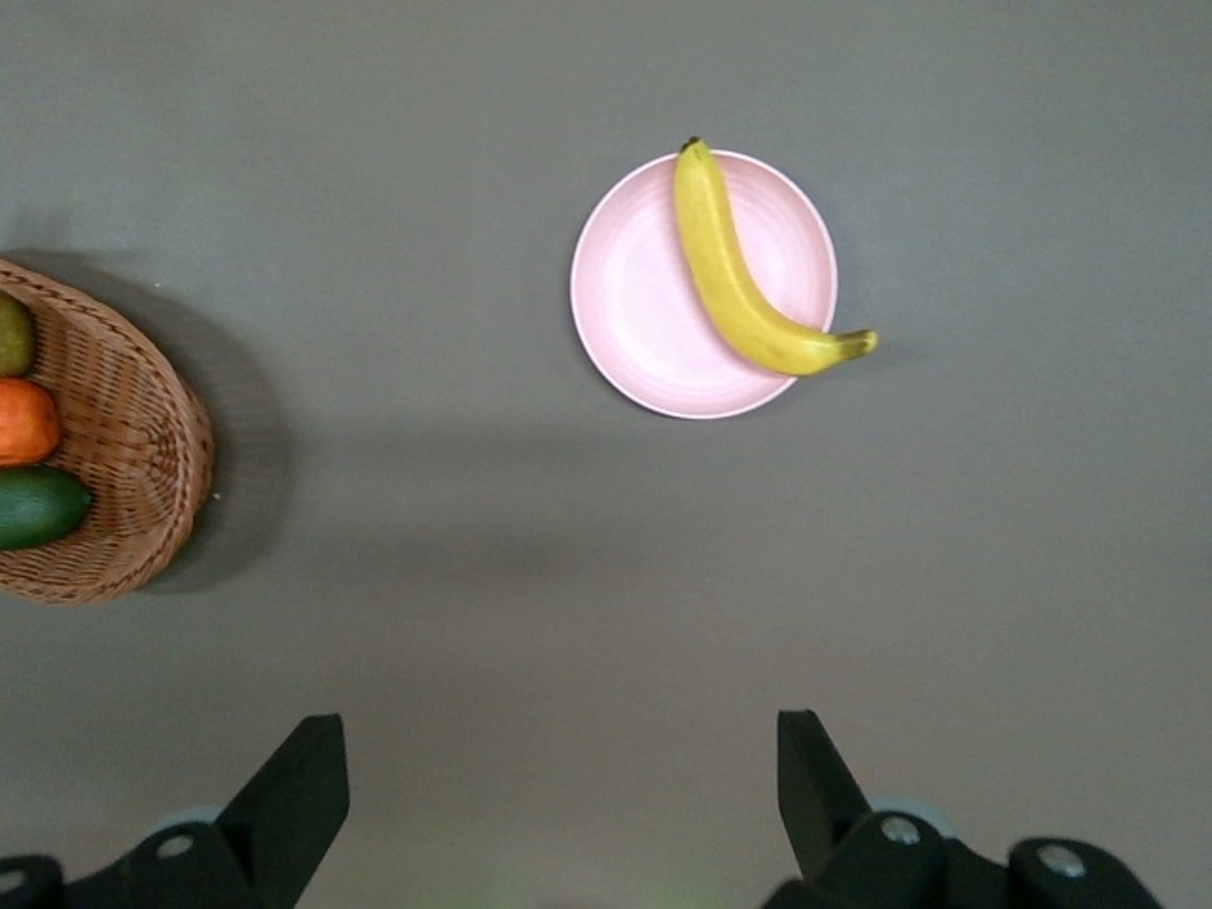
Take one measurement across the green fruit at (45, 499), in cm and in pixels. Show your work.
True size ≈ 5.8 cm
Opposite edges: (45, 466), (45, 542)
Apparent size = 542 - 466 = 76 px
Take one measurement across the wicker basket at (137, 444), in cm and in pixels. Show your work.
True size ≈ 22.4 cm
Opposite edges: (106, 307), (106, 599)
Apparent size = 599 - 307 = 292 px
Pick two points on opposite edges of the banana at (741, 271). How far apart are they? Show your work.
True size ≈ 16.3 cm
Opposite edges: (675, 197), (827, 366)
Apparent size = √((827 - 675)² + (366 - 197)²) = 227 px
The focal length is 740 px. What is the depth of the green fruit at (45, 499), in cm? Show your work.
Distance from the camera = focal length · true size / apparent size = 740 · 5.8 / 76 = 56.5 cm
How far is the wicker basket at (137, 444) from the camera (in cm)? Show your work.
Distance from the camera = focal length · true size / apparent size = 740 · 22.4 / 292 = 56.8 cm
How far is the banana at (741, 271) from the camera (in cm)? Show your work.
Distance from the camera = focal length · true size / apparent size = 740 · 16.3 / 227 = 53.1 cm
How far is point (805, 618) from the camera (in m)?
0.606
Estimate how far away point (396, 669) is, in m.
0.633
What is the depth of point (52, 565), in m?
0.574
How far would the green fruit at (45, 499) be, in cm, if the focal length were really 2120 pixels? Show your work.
Distance from the camera = focal length · true size / apparent size = 2120 · 5.8 / 76 = 161.8 cm
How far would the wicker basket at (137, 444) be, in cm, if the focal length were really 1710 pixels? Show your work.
Distance from the camera = focal length · true size / apparent size = 1710 · 22.4 / 292 = 131.2 cm
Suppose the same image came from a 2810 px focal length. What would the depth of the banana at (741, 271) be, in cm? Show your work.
Distance from the camera = focal length · true size / apparent size = 2810 · 16.3 / 227 = 201.8 cm
